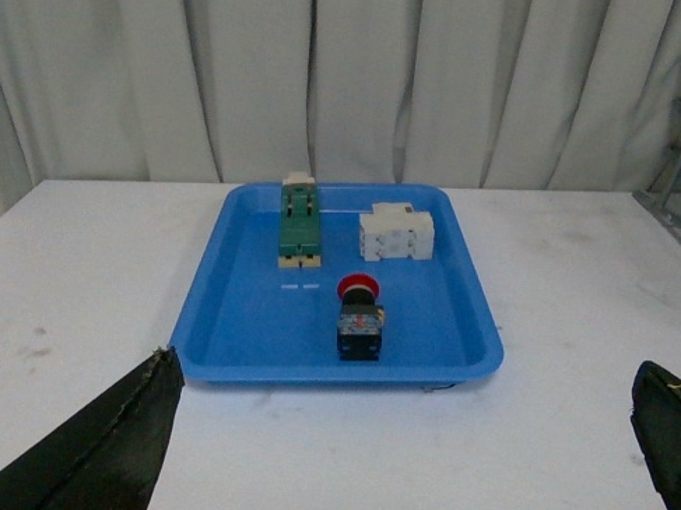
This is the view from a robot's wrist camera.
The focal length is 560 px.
Query: Is point (235,454) farther from the camera than point (597,175)?
Result: No.
Query: Give me the depth of point (3,368). Report lengths in centimeters.
Result: About 47.4 cm.
Query: Is point (305,298) in front of point (244,62), as seen from the camera?
Result: Yes.
Query: the depth at point (55,20)? Report lengths in centimeters.
Result: About 62.8 cm.
Query: Please give distance of point (55,20) from point (305,298). Report lengths in centimeters.
Result: About 43.3 cm.
Query: i need the depth for point (656,25)
Report lengths in centimeters.
Result: About 61.2 cm.
Query: Estimate the real-world distance between point (656,25) and point (244,62). Report lengths in centimeters.
Result: About 47.1 cm.
